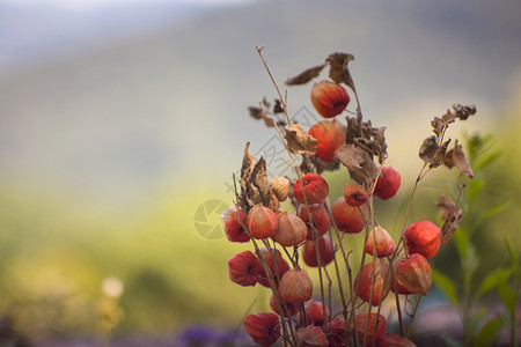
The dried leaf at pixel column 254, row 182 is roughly 30mm across.
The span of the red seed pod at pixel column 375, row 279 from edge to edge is 49mm.
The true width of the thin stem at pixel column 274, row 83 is 3mm.
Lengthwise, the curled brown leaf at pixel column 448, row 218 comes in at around 53mm.
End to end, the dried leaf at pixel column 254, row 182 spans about 66mm.
